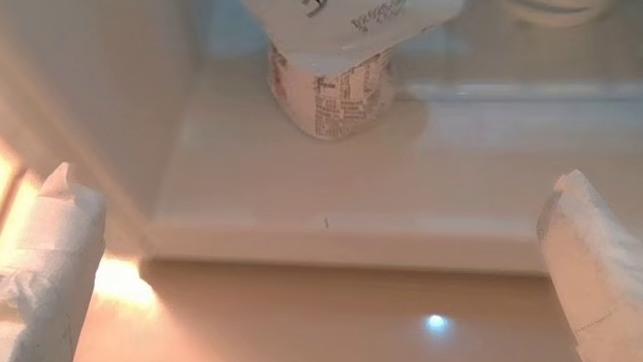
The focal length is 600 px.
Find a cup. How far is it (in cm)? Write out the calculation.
Position in the image: (333, 94)
Opposite edges: (271, 92), (392, 99)
Apparent size = sqrt((392 - 271)**2 + (99 - 92)**2) = 121 px
Real size ~ 4.8 cm
Distance from the camera = focal length * real size / apparent size = 600 * 4.8 / 121 = 23.8 cm
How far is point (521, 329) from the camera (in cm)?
25.6
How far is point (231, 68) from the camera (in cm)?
26.6
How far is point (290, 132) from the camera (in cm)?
25.1
